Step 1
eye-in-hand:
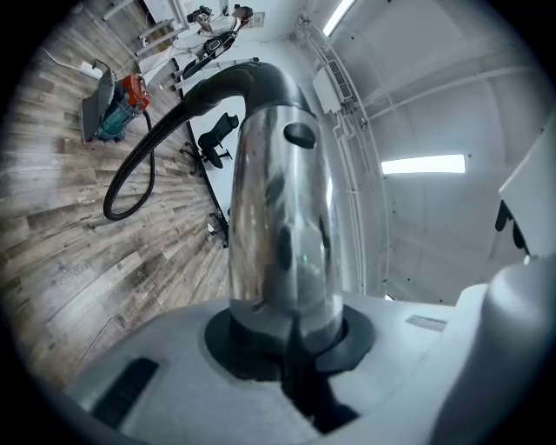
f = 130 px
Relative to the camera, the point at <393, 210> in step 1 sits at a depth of 2.6 m.
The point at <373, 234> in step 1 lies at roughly 3.0 m from the camera.
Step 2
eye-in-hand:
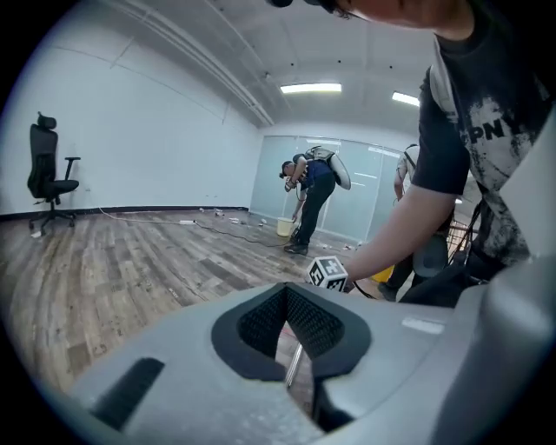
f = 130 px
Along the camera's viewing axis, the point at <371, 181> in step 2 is 2.6 m out.
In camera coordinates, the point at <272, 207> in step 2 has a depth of 3.5 m.
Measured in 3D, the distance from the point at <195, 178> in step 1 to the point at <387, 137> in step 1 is 3.5 m.
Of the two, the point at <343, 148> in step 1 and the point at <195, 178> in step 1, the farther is the point at <343, 148> in step 1.
